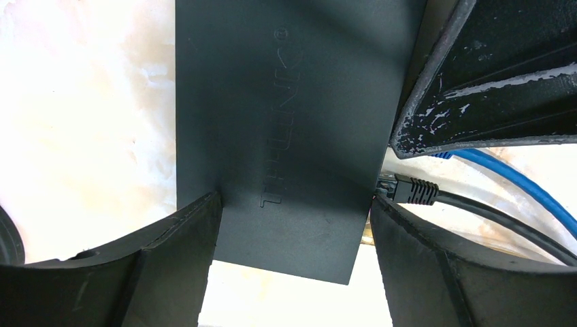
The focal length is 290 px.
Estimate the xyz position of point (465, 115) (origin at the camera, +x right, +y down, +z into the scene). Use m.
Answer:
(0.065, -0.018, 0.111)

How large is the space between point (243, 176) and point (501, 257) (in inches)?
4.22

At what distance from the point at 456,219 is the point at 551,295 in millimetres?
135

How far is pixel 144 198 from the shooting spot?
18.9cm

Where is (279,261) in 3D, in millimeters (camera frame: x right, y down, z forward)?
(-7, 54, 163)

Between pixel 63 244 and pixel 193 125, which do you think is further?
pixel 63 244

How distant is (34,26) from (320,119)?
0.162 metres

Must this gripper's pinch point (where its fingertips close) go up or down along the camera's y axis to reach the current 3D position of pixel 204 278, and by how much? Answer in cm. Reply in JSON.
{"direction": "down", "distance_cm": 2.9}

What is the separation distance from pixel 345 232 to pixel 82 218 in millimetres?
180

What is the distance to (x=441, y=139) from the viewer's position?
122mm

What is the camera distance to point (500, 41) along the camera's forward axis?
9.0 cm

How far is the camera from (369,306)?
0.662 ft

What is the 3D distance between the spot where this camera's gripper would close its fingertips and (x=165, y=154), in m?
0.085

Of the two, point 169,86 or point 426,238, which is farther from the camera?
point 169,86

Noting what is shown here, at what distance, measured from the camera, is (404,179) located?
0.150m

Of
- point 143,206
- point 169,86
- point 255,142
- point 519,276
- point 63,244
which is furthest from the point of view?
point 63,244

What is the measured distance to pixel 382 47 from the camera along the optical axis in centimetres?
11.8

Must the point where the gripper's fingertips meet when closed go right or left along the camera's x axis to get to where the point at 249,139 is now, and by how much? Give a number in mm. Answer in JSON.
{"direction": "left", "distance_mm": 21}

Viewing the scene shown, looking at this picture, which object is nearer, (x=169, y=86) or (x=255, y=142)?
(x=255, y=142)

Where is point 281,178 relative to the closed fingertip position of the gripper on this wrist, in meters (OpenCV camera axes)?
(-0.006, -0.012, -0.005)

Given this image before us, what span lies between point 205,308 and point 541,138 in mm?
226

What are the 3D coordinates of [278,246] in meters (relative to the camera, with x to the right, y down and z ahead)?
(-0.008, 0.045, 0.159)

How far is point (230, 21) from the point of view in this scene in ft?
0.395

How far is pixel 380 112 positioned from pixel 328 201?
0.164 ft

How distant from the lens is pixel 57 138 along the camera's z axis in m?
0.180

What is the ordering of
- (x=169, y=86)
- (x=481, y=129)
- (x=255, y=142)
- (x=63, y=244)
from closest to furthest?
(x=481, y=129) → (x=255, y=142) → (x=169, y=86) → (x=63, y=244)

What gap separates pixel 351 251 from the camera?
0.155 m
